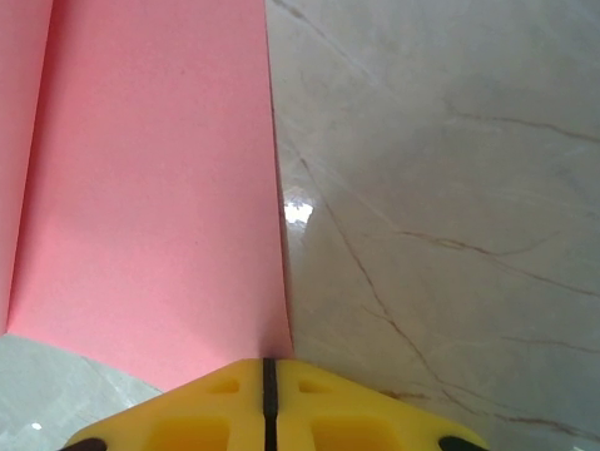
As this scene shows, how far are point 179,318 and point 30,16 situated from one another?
2.44 inches

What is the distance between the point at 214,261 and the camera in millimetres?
88

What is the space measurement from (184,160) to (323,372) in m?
0.042

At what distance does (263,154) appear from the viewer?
7.2 centimetres

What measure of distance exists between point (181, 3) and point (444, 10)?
3.6cm

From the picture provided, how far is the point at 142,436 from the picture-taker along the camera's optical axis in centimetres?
6.4

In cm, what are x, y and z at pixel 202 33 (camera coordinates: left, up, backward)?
(1.4, 2.7, -6.7)

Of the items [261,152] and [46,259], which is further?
[46,259]

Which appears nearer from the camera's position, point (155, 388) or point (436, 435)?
point (436, 435)

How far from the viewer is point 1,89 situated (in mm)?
77

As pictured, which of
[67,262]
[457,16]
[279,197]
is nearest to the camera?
[457,16]

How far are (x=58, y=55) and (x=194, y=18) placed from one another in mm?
31

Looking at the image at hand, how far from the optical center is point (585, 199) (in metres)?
0.055

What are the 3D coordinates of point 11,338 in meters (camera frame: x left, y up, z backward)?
(0.094, -0.037, -0.155)

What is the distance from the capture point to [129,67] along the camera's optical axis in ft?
0.247

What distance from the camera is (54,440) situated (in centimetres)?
17.8

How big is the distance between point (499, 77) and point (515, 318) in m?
0.031

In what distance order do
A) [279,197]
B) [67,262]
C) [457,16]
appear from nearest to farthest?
[457,16]
[279,197]
[67,262]

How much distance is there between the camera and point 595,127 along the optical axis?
5.1cm

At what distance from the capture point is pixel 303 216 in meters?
0.074

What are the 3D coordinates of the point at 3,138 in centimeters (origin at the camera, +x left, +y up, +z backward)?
(5.3, 1.6, -8.4)

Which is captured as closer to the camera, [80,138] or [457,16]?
[457,16]
